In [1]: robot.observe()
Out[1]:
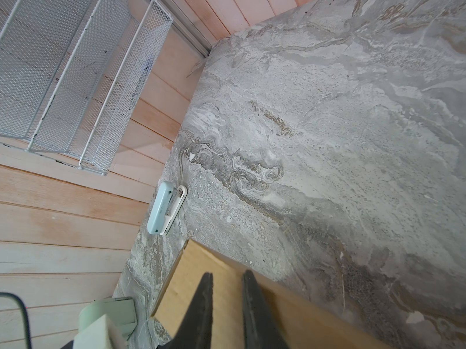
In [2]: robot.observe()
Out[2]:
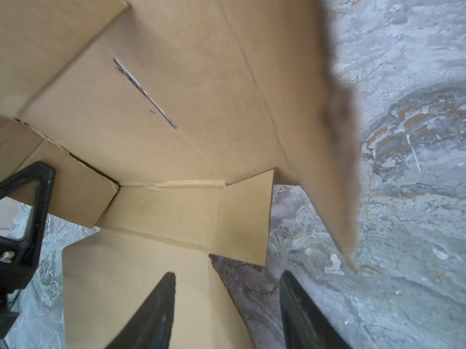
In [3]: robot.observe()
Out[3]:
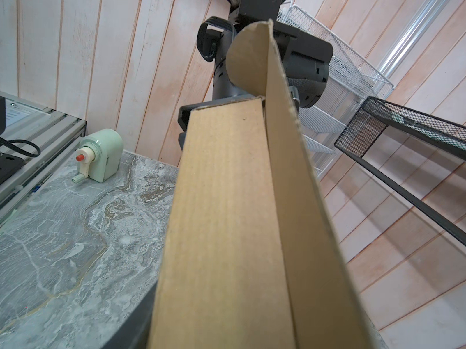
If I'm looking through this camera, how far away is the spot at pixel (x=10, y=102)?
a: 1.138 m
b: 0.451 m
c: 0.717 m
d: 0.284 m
b
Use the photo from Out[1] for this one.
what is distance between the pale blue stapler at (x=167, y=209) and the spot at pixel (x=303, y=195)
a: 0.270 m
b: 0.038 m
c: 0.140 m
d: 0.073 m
a
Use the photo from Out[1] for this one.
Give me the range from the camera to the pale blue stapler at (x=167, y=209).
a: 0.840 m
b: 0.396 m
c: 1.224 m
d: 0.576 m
b
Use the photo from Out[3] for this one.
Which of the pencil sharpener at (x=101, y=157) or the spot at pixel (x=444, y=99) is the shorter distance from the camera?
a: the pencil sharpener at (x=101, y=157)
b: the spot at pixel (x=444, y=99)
a
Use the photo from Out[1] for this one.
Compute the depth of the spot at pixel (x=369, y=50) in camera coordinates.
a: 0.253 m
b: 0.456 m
a
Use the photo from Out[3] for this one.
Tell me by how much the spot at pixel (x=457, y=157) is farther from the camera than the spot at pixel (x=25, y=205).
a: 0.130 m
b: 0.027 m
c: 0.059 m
a
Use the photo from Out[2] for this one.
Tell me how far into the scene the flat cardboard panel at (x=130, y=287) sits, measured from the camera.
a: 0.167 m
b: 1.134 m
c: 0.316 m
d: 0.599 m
a
